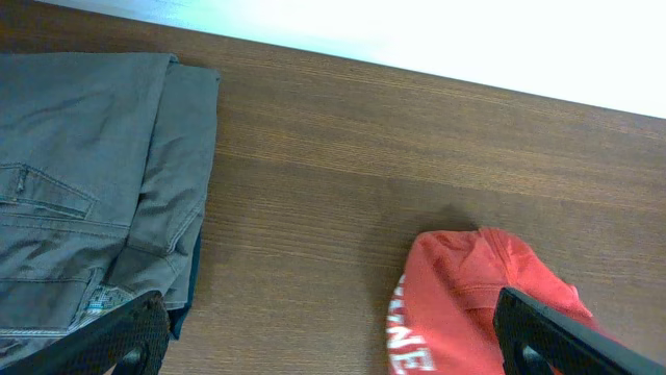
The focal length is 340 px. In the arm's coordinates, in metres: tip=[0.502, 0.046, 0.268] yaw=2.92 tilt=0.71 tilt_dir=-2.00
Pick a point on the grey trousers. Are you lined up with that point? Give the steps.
Grey trousers: pixel (109, 118)
Spot straight below the gripper: (287, 280)
Error right in the picture ≈ -0.164 m
Error up in the picture ≈ 0.138 m
Picture right, in the arm's axes = (cos(yaw), sin(yaw)) = (cos(2.92), sin(2.92)) = (-0.976, 0.220)
Picture up, in the arm's axes = (-sin(yaw), cos(yaw)) = (-0.220, -0.976)
Move = error right × picture right + error up × picture up = -0.164 × (-0.976, 0.220) + 0.138 × (-0.220, -0.976) = (0.130, -0.171) m
Target = tip + move = (0.502, 0.046) + (0.130, -0.171) = (0.632, -0.125) m
Distance to move = √(0.130² + (-0.171)²) = 0.215 m
Lined up (within 0.02 m)? 0.215 ≥ 0.02, so no
